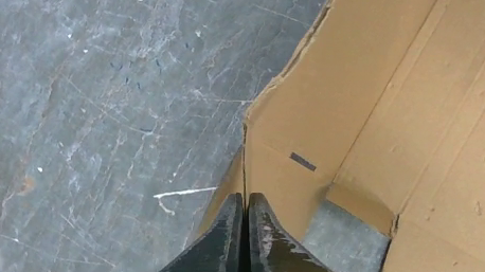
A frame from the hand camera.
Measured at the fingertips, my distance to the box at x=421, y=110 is 240mm.
